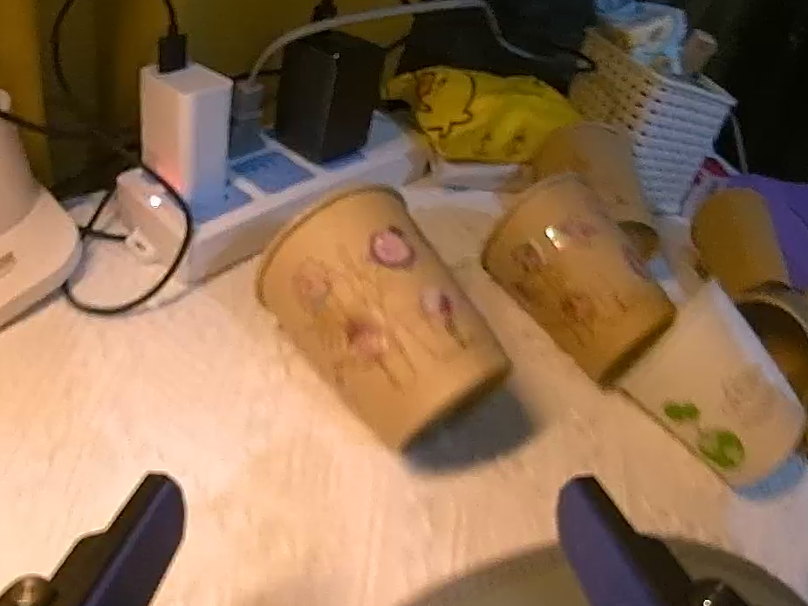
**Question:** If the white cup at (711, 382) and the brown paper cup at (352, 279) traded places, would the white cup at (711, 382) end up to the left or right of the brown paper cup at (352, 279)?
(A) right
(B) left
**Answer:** (B) left

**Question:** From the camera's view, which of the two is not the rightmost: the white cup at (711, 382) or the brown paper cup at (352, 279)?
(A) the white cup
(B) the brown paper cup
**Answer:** (B) the brown paper cup

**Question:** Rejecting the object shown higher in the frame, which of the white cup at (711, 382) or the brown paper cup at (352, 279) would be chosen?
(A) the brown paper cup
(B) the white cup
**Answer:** (B) the white cup

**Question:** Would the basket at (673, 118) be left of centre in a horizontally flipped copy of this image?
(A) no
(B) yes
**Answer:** (B) yes

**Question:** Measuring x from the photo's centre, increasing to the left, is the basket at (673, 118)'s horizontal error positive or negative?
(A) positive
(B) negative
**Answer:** (B) negative

